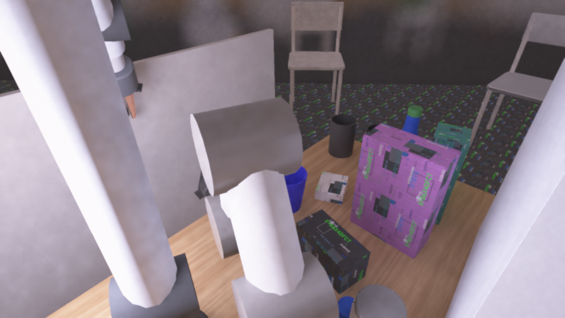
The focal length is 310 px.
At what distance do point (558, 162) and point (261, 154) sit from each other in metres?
0.255

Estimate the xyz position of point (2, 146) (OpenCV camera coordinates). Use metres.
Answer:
(-0.585, -0.027, 0.651)

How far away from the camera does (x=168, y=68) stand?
85.8cm

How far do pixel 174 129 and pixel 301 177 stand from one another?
0.440 meters

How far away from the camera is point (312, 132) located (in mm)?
2467

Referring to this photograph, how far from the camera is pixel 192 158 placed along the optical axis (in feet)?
3.415

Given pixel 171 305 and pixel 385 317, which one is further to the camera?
pixel 385 317

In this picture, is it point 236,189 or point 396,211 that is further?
point 396,211

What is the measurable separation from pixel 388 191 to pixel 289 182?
25.5 centimetres

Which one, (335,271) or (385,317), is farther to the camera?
(335,271)

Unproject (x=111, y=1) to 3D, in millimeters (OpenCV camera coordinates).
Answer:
(-292, -268, 530)

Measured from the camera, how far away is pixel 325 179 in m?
0.819

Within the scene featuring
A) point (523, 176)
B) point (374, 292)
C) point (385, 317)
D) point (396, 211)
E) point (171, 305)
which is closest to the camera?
point (523, 176)

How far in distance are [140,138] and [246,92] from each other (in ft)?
1.324

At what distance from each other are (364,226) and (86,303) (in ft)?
1.882

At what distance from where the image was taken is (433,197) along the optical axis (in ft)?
1.807

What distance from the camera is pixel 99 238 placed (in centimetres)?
31.3

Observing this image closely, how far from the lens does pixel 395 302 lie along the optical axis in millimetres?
444

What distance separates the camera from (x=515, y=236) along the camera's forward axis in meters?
0.232

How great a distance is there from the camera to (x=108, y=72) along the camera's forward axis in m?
0.251

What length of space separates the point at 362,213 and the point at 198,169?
24.19 inches

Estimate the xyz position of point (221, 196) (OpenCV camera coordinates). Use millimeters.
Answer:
(-88, 54, 447)

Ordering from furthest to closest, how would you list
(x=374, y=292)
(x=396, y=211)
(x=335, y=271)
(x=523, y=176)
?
(x=396, y=211) → (x=335, y=271) → (x=374, y=292) → (x=523, y=176)
